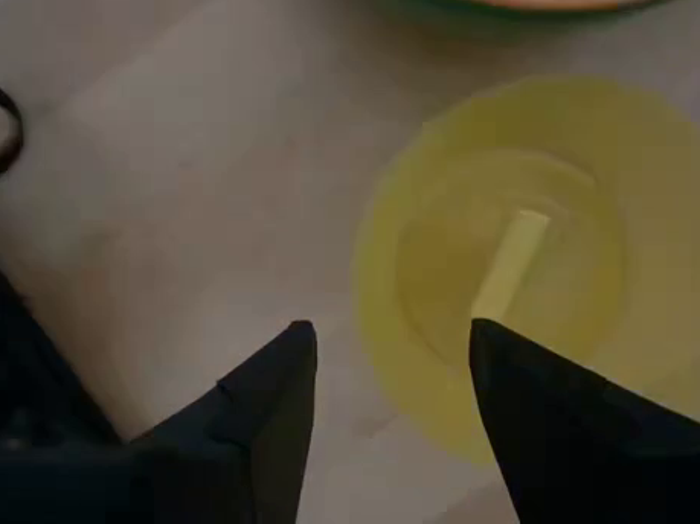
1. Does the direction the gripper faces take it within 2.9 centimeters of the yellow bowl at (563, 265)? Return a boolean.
False
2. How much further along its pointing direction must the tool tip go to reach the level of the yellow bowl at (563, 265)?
Approximately 0.079 meters.
